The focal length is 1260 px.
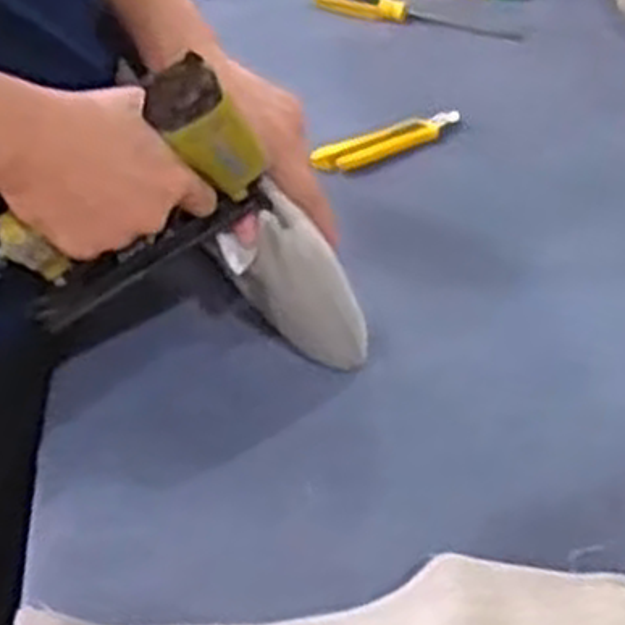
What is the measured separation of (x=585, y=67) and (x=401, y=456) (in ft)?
2.06

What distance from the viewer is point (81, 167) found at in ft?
2.51

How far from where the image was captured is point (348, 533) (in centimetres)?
88.8

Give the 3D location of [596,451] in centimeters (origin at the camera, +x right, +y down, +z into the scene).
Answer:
(20.9, 10.2, 91.9)

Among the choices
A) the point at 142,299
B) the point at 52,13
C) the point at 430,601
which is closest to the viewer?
the point at 430,601

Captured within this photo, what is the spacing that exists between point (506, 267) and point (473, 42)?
442mm

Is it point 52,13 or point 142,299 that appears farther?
point 142,299

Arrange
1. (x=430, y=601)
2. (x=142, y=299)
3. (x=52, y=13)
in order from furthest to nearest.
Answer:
(x=142, y=299) > (x=52, y=13) > (x=430, y=601)

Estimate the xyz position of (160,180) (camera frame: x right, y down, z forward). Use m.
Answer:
(-0.093, -0.081, 0.782)

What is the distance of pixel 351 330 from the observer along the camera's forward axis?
3.077 feet

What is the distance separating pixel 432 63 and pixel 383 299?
1.420 feet

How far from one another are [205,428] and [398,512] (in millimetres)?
157

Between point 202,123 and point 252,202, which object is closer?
point 202,123

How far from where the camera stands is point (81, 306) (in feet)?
2.88

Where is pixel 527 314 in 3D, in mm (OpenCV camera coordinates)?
(179, 1, 1041)

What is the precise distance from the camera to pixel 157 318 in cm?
102.7

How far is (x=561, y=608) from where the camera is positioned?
2.387 feet

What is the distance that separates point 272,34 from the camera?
1.40m

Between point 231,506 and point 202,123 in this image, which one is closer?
point 202,123

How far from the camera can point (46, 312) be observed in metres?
0.87

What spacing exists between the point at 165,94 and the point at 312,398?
0.976ft

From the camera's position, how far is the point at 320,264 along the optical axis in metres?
0.89

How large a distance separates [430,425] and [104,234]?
303 millimetres
